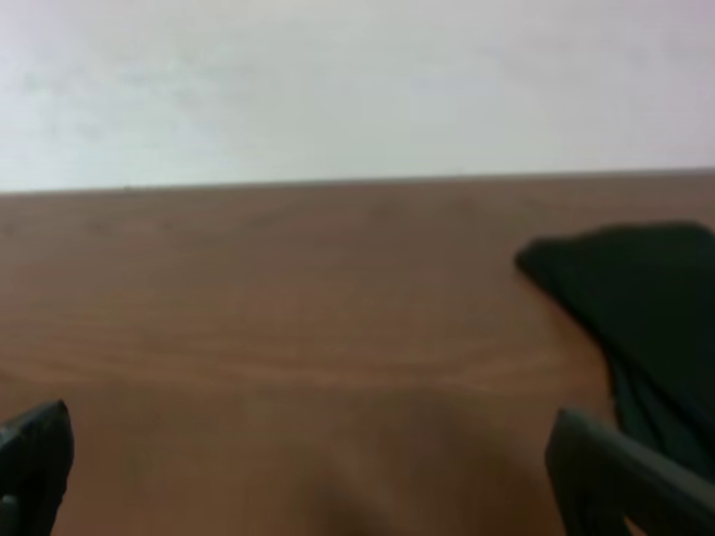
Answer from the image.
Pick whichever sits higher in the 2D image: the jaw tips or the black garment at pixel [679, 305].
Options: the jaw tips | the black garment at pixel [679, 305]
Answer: the black garment at pixel [679, 305]
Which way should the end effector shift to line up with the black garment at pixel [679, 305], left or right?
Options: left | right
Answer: right
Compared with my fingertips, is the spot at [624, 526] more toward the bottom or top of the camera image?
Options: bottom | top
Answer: bottom
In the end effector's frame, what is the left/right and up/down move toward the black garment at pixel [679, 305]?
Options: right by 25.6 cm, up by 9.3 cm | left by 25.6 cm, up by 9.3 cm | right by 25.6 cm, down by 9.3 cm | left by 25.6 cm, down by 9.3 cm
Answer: right by 25.6 cm, down by 9.3 cm
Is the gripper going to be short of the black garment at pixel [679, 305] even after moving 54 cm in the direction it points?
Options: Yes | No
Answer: No
